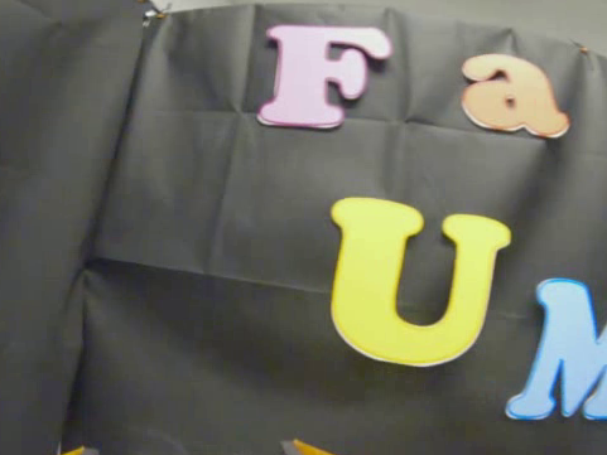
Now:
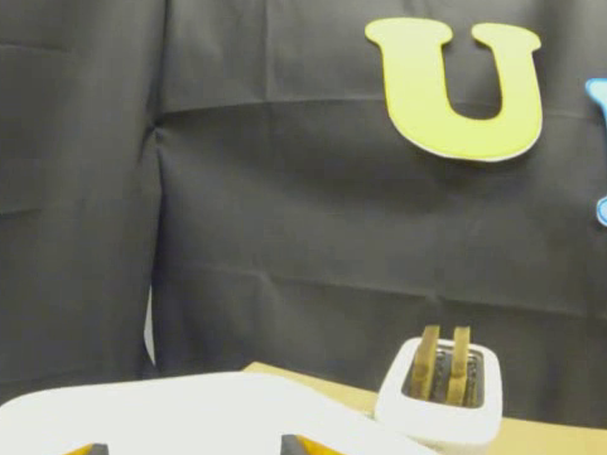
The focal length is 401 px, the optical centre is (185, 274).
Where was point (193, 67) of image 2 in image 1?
[138, 208]
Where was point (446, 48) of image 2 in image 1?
[410, 241]
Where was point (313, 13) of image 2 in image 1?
[282, 169]
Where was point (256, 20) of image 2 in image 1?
[218, 166]
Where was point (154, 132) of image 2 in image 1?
[83, 275]
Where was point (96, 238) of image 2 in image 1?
[9, 385]
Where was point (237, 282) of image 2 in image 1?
[148, 441]
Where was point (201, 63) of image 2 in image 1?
[147, 206]
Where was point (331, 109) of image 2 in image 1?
[273, 295]
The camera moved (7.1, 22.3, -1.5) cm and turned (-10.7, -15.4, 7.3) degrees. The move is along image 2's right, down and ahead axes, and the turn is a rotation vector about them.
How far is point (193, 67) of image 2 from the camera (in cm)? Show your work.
Same point in image 1: (138, 208)
Lens distortion: too large to triangulate
Depth by eye ~ 81.5 cm
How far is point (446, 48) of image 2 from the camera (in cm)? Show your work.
Same point in image 1: (410, 241)
Lens distortion: too large to triangulate
Depth by eye ~ 50.2 cm
